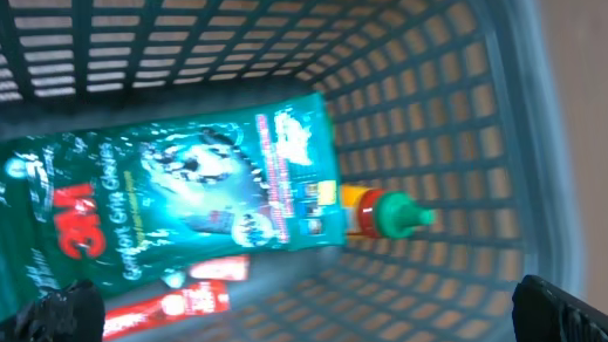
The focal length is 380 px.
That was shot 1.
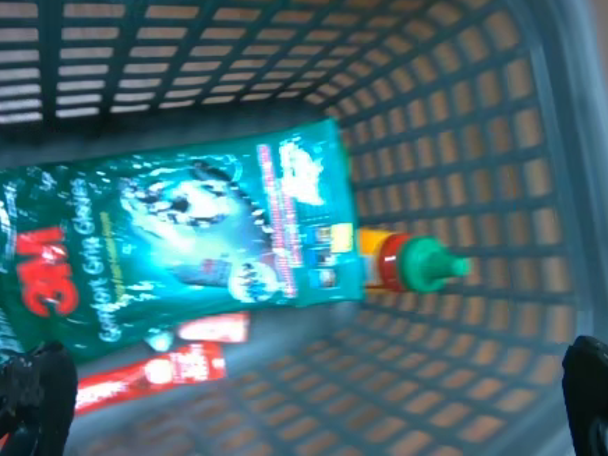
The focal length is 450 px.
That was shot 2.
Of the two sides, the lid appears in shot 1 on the right.
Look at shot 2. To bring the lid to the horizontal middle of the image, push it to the left.
